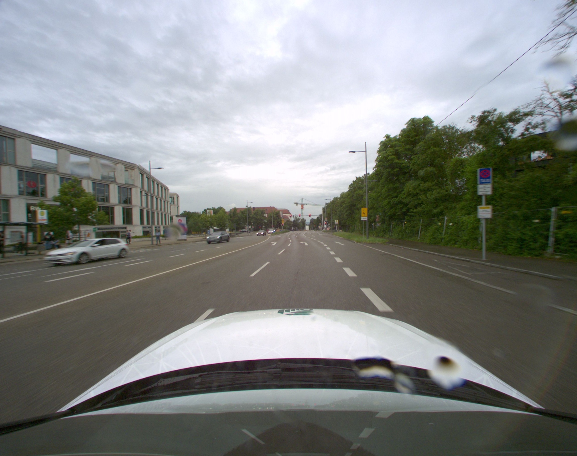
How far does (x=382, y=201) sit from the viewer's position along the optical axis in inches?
1080

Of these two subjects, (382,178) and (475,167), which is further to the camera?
(382,178)

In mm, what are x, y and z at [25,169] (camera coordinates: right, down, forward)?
(-35653, -7562, 28791)

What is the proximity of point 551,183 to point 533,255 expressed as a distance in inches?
144

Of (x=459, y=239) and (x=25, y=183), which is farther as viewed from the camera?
(x=25, y=183)

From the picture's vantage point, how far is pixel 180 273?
25.3 ft

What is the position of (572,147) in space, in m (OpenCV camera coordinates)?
(13.08, -3.64, 10.09)

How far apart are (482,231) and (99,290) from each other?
17.1m

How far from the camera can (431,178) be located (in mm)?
21922

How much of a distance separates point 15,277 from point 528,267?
19086 millimetres

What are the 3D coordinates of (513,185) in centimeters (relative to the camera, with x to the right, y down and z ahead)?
(1034, -192, 1009)

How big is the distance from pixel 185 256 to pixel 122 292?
358 inches

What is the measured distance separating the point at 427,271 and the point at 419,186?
14848 millimetres

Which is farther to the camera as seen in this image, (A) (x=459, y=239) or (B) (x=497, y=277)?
(A) (x=459, y=239)

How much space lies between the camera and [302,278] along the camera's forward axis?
6.91 metres

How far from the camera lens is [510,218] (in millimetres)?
10603

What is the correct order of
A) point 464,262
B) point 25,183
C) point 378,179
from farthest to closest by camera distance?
point 25,183 > point 378,179 > point 464,262

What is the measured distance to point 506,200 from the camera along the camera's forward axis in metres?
11.1

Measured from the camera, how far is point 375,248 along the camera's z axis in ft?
55.3

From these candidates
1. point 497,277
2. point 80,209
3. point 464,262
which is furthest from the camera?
point 80,209

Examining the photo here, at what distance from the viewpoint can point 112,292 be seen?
5.36 metres

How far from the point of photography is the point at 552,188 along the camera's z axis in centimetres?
977

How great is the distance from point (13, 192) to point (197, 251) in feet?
102
